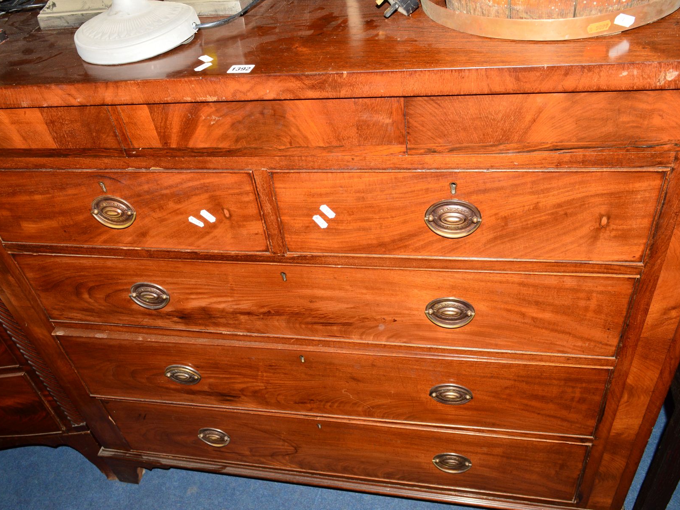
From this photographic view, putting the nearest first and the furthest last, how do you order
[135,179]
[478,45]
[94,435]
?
[478,45] → [135,179] → [94,435]

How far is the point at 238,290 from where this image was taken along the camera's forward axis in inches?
40.7

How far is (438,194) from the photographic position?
840 millimetres

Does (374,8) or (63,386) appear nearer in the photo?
(374,8)

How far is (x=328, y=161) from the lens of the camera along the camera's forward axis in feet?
2.76

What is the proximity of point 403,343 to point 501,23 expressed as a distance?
551mm

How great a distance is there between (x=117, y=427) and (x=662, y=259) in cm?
119

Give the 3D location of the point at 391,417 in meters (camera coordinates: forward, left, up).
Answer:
(1.17, -0.10, -0.33)

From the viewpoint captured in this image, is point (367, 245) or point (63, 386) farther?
point (63, 386)

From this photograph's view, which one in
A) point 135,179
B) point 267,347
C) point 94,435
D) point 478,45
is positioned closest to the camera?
point 478,45

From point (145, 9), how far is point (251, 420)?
2.74 ft

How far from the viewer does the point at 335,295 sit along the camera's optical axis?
1002 millimetres

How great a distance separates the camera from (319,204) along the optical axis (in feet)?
2.91

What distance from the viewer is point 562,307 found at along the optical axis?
3.03 ft

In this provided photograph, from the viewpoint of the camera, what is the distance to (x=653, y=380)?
38.8 inches

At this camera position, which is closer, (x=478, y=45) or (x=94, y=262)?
(x=478, y=45)

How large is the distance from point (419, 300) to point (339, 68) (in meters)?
0.41

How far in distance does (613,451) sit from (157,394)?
3.05 feet

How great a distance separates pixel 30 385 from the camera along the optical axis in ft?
4.24

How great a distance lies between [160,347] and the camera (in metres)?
1.15

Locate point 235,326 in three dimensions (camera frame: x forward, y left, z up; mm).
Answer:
(1093, 199, -136)

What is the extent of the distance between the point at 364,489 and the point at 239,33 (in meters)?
0.99

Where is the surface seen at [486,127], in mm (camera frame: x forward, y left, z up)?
(768, -193, 168)
